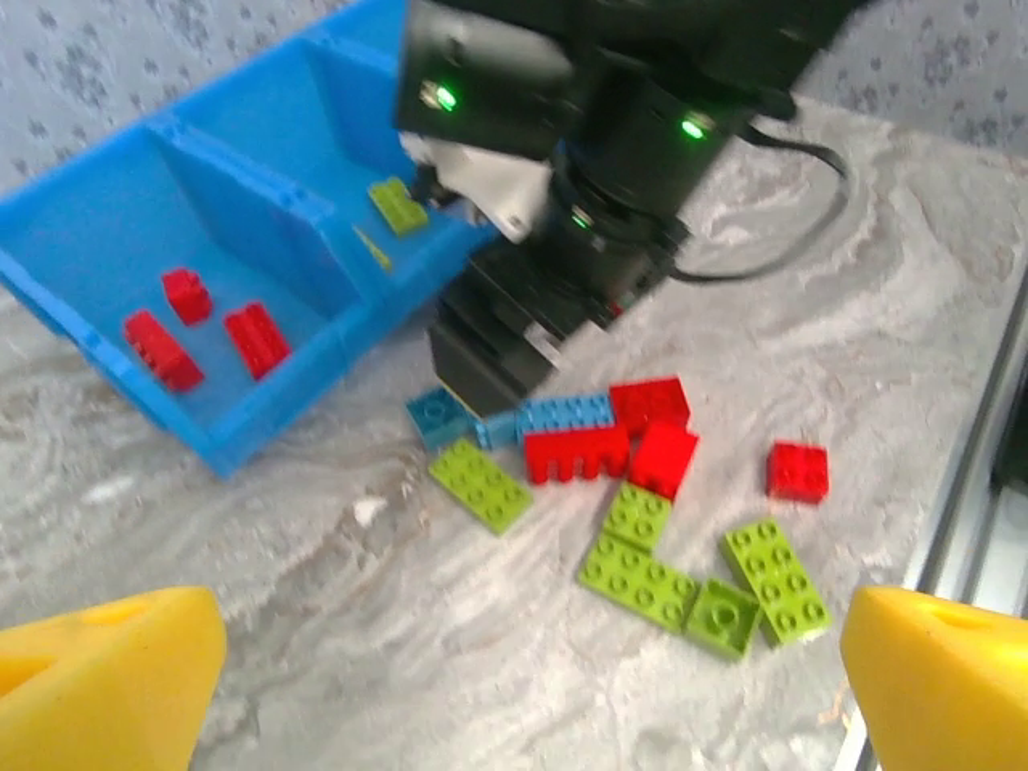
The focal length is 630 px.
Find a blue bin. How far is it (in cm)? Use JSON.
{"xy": [236, 185], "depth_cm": 42.8}
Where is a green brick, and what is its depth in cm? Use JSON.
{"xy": [758, 553], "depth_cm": 35.3}
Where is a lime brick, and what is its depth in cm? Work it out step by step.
Pixel: (648, 587)
Edge pixels: (589, 556), (688, 609)
Size in the image = sqrt((688 - 589)^2 + (609 - 556)^2) = 112 px
Real size: about 6.1 cm
Distance = focal length * real size / size in the image = 630 * 6.1 / 112 = 34.3 cm
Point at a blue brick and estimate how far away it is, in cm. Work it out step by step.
Pixel: (437, 413)
Edge pixels: (428, 392), (452, 441)
Size in the image = sqrt((452 - 428)^2 + (441 - 392)^2) = 55 px
Real size: about 3.7 cm
Distance = focal length * real size / size in the image = 630 * 3.7 / 55 = 42.4 cm
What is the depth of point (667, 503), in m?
0.37
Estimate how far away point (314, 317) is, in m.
0.49
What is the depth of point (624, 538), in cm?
36.4
